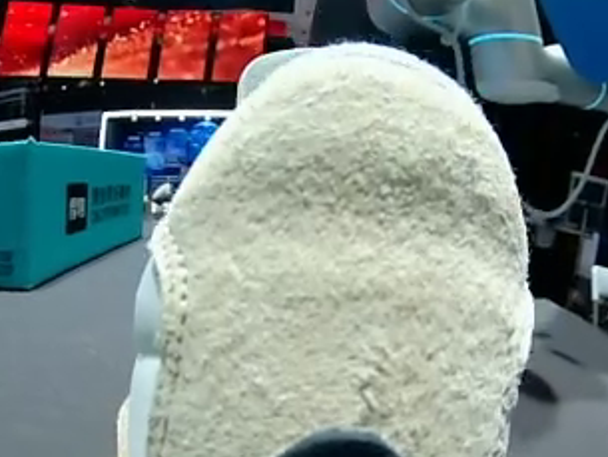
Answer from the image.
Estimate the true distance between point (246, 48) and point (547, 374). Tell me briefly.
~552.6 centimeters

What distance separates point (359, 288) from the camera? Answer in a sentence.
That's 5.1 centimeters.

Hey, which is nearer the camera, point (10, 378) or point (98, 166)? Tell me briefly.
Closer: point (10, 378)

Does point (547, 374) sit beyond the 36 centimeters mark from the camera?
No

